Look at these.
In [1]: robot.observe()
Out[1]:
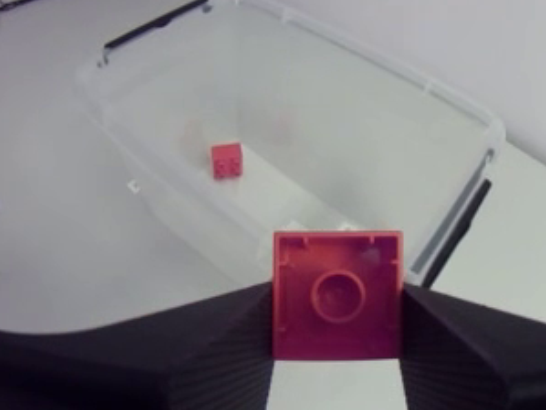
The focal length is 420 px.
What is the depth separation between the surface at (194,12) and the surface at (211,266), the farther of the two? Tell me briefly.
It's 5.9 cm deeper.
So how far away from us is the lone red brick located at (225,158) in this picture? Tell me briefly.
Depth: 42.7 cm.
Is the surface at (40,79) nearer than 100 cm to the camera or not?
yep
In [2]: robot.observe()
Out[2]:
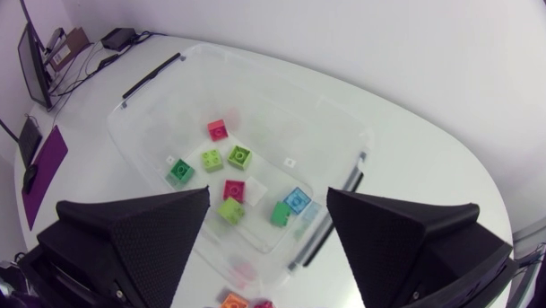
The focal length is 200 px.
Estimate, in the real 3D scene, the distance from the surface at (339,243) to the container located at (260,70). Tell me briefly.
The distance is about 28.2 cm.
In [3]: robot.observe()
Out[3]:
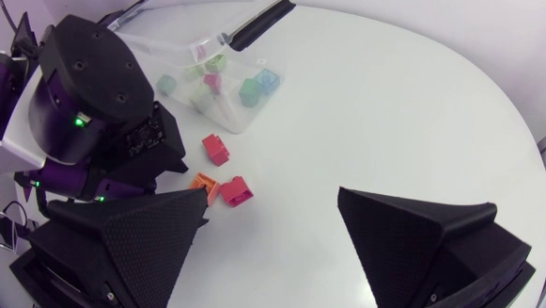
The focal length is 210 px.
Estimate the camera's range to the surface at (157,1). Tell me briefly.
That's 28.1 cm.
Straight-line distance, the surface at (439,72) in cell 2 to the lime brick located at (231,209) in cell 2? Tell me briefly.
roughly 50.1 cm
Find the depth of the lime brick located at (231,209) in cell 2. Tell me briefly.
Maybe 28.7 cm.
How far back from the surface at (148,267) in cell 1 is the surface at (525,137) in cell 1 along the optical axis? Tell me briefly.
The gap is 10.3 cm.
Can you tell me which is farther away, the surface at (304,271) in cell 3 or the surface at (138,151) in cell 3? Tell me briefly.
The surface at (304,271) in cell 3.
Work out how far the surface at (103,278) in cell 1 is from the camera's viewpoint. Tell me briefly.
37.8 cm.
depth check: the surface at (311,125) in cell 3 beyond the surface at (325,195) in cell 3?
yep
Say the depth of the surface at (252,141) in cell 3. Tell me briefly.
Its depth is about 30.8 cm.
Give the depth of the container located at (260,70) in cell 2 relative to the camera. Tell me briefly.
Roughly 23.9 cm from the viewpoint.
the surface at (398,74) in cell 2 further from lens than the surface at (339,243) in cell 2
yep
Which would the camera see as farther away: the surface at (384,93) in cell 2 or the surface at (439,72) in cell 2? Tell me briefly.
The surface at (384,93) in cell 2, by depth.
